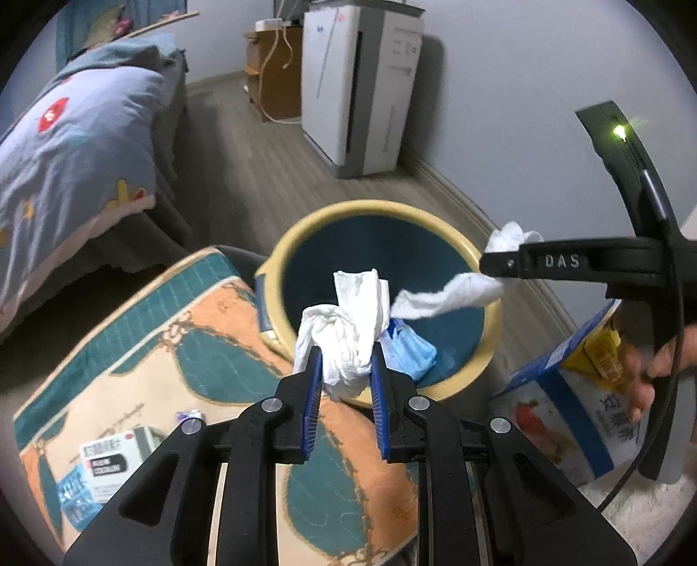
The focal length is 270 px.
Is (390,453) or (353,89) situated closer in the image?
(390,453)

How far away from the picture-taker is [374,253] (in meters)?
0.395

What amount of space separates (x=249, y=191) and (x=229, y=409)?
2.332ft

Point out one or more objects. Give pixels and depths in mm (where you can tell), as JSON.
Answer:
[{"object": "crumpled white tissue", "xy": [353, 330], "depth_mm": 134}, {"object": "white appliance", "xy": [361, 82], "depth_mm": 562}, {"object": "round bin", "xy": [454, 348]}, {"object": "cotton wad", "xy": [444, 296], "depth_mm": 183}, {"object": "blue quilt", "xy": [73, 144]}, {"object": "blue face mask", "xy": [412, 348], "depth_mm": 393}]

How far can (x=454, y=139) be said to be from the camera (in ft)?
2.144

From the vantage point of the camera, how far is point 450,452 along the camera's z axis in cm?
5.5

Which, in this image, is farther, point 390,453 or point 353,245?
point 353,245

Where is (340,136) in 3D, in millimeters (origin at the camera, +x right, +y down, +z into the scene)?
(-23, -446, 698)

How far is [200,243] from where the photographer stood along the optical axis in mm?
622

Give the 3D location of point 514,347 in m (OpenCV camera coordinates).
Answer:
(0.386, 0.140, 0.529)

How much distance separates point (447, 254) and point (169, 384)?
36.7cm

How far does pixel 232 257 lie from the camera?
36.6cm

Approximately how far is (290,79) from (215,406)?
4.260ft

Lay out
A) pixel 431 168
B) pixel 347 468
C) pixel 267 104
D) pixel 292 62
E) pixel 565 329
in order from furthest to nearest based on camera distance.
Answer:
pixel 267 104, pixel 292 62, pixel 431 168, pixel 565 329, pixel 347 468

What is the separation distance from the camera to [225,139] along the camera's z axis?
98.1cm

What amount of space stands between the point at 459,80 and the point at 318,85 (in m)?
0.432

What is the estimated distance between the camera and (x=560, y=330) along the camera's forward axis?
519 millimetres

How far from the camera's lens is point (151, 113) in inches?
10.06
